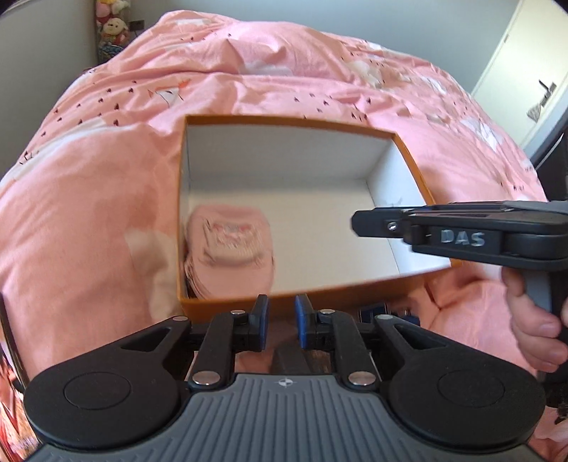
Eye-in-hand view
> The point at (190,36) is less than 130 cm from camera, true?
Yes.
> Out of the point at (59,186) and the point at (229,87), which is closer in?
The point at (59,186).
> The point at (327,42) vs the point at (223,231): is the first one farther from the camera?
Yes.
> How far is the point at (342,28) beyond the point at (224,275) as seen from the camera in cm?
~106.1 cm.
